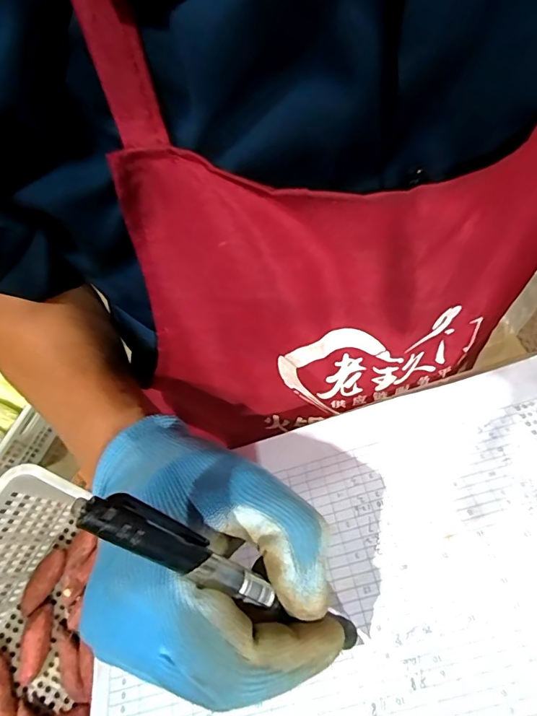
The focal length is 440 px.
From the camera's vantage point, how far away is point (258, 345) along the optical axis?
0.263 metres

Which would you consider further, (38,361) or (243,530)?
(38,361)

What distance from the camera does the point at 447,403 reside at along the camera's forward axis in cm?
27.4

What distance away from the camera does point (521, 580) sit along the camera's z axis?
0.203 metres

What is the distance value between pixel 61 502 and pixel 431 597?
986mm

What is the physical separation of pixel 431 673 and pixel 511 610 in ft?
0.148

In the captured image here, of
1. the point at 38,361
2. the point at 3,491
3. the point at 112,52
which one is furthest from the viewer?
the point at 3,491

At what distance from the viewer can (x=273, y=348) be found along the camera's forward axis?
261mm

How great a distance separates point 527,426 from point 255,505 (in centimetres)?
16.9

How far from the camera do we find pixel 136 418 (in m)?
0.243

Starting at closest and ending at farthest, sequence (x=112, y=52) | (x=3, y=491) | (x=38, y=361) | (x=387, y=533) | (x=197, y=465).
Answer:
(x=112, y=52), (x=197, y=465), (x=387, y=533), (x=38, y=361), (x=3, y=491)

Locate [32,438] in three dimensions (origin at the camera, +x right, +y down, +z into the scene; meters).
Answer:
(-0.705, 0.240, 1.318)

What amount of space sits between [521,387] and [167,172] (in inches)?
9.09

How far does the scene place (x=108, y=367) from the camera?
0.940ft

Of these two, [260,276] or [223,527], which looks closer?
[223,527]

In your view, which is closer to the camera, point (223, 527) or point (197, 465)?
point (223, 527)

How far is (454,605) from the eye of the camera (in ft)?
0.671

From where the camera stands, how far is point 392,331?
234 millimetres

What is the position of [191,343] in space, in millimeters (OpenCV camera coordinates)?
(-47, -9, 271)

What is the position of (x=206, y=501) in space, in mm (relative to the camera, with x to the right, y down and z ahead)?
(-26, 60, 186)

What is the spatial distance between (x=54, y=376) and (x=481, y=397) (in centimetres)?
26.8

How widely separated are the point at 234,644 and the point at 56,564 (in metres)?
1.040

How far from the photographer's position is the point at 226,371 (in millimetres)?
289
